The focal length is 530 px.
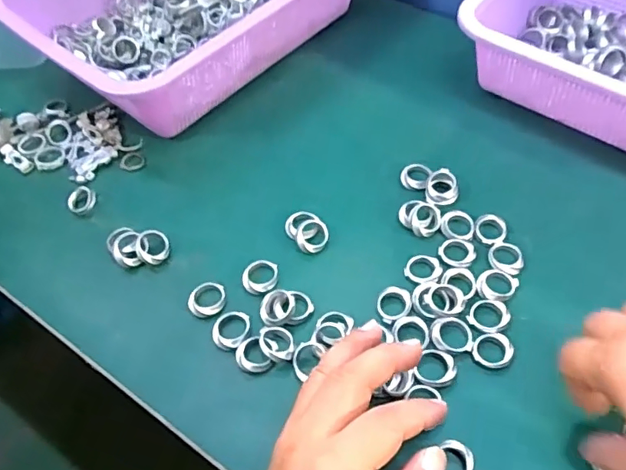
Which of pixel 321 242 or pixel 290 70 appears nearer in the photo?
pixel 321 242

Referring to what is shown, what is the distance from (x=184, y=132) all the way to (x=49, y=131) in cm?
11.6

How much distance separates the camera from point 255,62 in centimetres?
47.8

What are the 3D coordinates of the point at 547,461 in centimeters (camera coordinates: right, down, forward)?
(12.8, 12.3, 28.9)

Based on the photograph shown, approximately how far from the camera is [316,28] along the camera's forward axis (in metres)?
0.504

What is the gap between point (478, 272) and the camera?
0.352 m

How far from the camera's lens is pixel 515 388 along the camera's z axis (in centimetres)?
31.1

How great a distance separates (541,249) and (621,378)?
146 mm

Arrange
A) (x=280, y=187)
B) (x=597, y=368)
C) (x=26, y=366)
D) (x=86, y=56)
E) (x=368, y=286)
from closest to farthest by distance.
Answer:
(x=597, y=368), (x=368, y=286), (x=280, y=187), (x=86, y=56), (x=26, y=366)

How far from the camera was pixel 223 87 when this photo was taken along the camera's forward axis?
0.466m

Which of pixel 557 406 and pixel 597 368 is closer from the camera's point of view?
pixel 597 368

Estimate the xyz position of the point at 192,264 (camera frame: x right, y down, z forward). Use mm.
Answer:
(-87, 21, 383)

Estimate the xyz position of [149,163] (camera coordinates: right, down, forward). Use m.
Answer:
(-0.135, -0.058, 0.435)

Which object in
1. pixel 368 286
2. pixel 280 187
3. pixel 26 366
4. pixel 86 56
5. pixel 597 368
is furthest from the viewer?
pixel 26 366

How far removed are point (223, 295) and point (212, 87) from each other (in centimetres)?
19.7

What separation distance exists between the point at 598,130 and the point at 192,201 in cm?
32.1

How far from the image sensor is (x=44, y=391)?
101.6cm

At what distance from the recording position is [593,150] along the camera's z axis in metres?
0.407

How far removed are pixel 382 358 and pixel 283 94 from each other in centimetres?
28.6

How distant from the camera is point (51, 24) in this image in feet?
1.573

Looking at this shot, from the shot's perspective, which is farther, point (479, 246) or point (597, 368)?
point (479, 246)

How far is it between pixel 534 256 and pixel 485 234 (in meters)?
0.035

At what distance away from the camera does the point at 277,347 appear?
0.332m
